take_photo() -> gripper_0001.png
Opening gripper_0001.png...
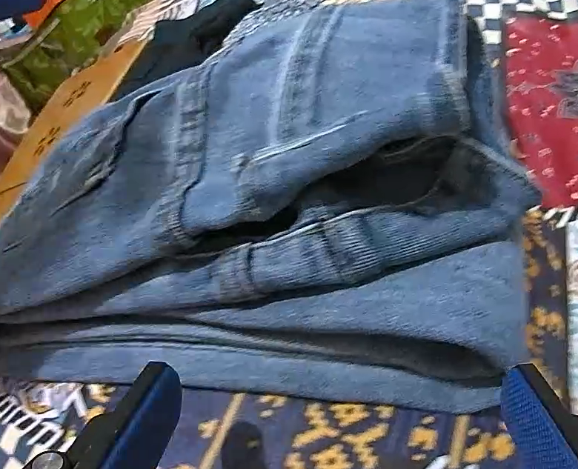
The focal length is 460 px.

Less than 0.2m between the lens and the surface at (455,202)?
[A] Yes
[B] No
A
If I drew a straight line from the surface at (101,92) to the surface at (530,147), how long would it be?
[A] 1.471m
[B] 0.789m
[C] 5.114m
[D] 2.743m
B
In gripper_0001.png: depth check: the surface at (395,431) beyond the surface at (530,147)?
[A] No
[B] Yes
A
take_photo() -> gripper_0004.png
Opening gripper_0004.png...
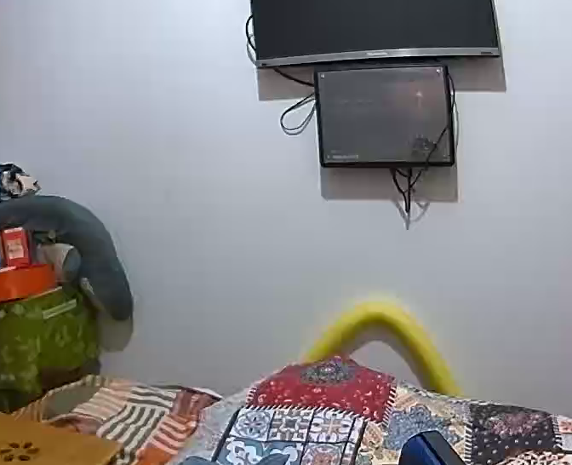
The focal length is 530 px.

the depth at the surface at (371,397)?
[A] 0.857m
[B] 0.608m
A
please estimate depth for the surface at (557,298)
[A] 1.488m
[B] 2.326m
A
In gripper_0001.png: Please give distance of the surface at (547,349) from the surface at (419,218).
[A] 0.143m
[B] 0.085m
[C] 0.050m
B
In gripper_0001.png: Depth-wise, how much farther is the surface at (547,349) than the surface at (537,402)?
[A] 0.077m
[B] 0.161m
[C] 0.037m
A
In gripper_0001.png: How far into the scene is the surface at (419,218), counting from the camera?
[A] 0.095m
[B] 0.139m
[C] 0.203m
B
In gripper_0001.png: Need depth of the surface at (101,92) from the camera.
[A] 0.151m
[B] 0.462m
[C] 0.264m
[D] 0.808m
D
